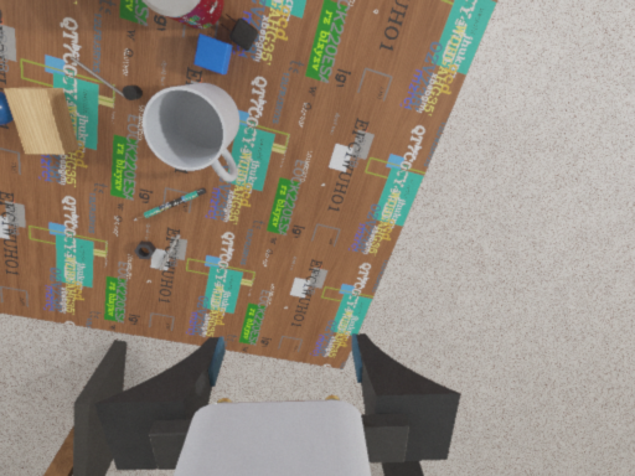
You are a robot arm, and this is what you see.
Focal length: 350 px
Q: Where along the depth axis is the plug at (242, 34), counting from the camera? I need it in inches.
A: 17.3 inches.
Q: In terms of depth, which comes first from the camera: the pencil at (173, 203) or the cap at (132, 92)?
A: The cap.
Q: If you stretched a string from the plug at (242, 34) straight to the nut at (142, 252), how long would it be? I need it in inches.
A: 14.1 inches.
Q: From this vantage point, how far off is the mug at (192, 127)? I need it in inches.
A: 19.4 inches.
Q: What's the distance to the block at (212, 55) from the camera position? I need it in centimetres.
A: 43.0 centimetres.
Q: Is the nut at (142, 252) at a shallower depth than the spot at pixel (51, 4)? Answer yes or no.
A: No.
